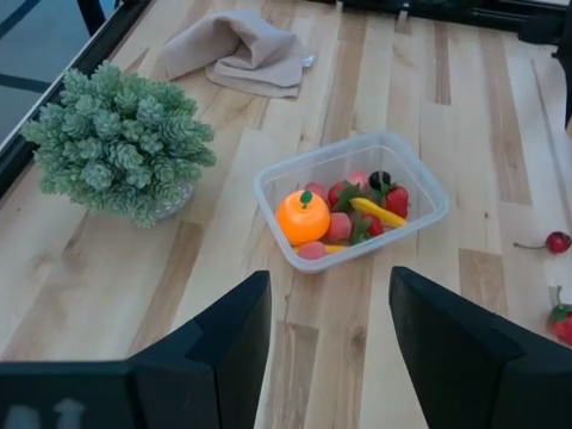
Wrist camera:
The sideways correction needed to align the end effector with the red toy strawberry at [569, 322] is 0.235 m right.
The axial distance from the jaws to the red toy strawberry at [569, 322] is 0.193 m.
Per the wrist feed, pointing the jaws at the red toy strawberry at [569, 322] needs a move down.
